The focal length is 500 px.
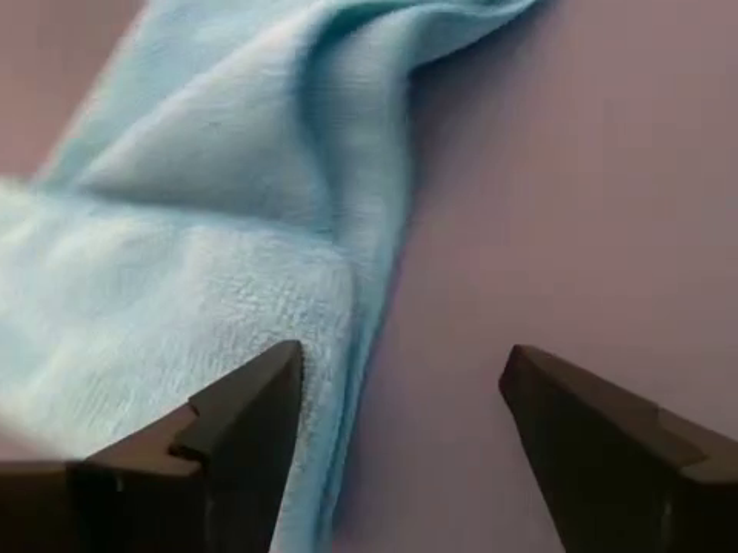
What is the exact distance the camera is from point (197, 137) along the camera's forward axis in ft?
0.455

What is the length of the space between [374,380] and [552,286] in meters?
0.048

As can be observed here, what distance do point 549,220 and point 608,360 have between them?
0.117 ft

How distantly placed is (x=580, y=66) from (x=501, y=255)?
0.055m

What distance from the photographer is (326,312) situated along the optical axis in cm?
12.2

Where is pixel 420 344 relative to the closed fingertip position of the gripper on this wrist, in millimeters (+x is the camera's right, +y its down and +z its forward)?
(5, -2, 15)

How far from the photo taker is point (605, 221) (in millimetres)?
118

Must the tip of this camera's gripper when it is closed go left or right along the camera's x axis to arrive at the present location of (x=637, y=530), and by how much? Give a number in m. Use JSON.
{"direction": "right", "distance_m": 0.027}

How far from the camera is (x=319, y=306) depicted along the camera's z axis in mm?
123

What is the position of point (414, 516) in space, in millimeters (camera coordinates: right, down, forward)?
(11, 57, 117)

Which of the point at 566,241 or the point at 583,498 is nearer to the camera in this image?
the point at 583,498

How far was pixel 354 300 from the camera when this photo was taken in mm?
124

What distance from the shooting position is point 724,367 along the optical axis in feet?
0.338

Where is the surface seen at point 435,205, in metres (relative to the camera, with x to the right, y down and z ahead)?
(0.018, -0.019, 0.132)

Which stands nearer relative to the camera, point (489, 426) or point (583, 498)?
point (583, 498)

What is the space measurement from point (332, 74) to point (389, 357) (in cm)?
7.6

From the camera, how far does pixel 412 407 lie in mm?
121

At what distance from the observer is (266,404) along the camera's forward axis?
0.252 feet

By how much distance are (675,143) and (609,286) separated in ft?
0.121

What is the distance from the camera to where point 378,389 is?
0.124 m

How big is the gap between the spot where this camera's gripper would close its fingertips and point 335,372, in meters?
0.019

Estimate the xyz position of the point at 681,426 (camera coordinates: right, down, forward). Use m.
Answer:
(0.043, 0.021, 0.069)

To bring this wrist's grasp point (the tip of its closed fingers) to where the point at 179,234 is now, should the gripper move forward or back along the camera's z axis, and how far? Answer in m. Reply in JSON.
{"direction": "forward", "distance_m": 0.030}

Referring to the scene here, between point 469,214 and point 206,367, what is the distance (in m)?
0.078

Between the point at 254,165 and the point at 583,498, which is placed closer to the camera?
the point at 583,498
